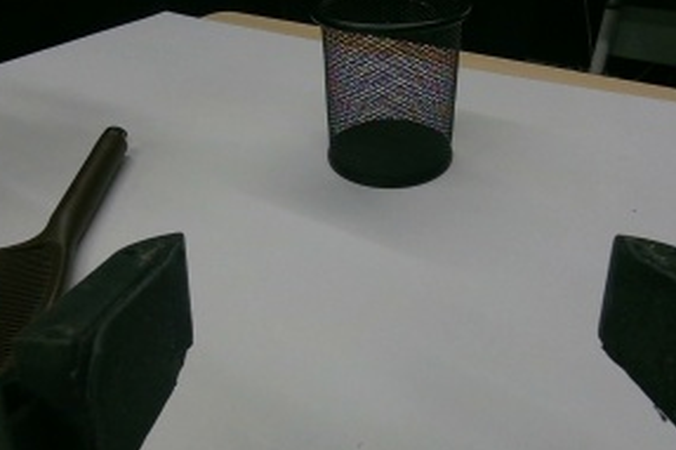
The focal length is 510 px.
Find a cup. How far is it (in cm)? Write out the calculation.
Position in the image: (408, 118)
Opposite edges: (326, 85), (455, 85)
Size in the image = 455 − 326 = 129 px
Actual size ≈ 7.4 cm
Depth = focal length × actual size ÷ size in the image = 510 × 7.4 ÷ 129 = 29.3 cm
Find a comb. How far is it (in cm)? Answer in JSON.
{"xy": [15, 288], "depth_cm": 24.3}
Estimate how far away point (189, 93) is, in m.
0.444
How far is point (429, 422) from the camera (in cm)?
19.1
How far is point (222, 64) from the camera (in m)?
0.492
